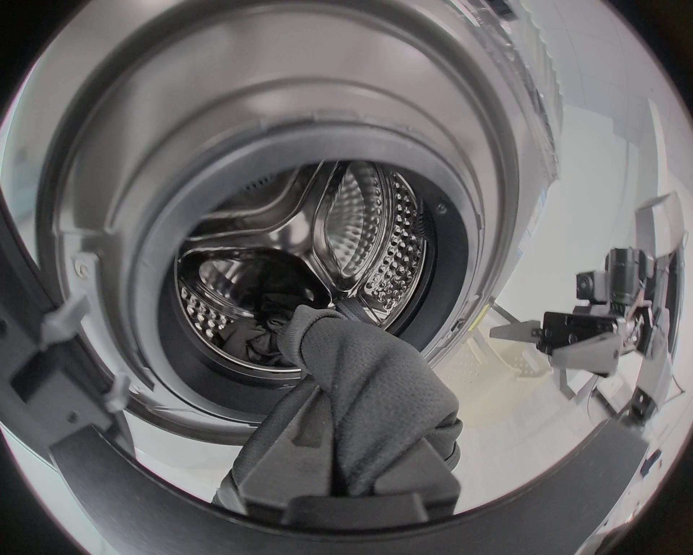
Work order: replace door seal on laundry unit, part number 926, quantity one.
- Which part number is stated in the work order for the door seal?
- The part number stated in the work order is 926.
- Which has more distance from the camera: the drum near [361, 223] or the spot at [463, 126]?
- the drum near [361, 223]
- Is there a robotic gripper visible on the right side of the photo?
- Yes, a robotic gripper is visible on the right side.
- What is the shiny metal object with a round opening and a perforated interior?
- A washing machine drum
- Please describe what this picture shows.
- The picture shows a gripper holding dark grey fabric at the opening of a front-loading laundry machine, with more dark fabric inside and another robotic gripper at the right.
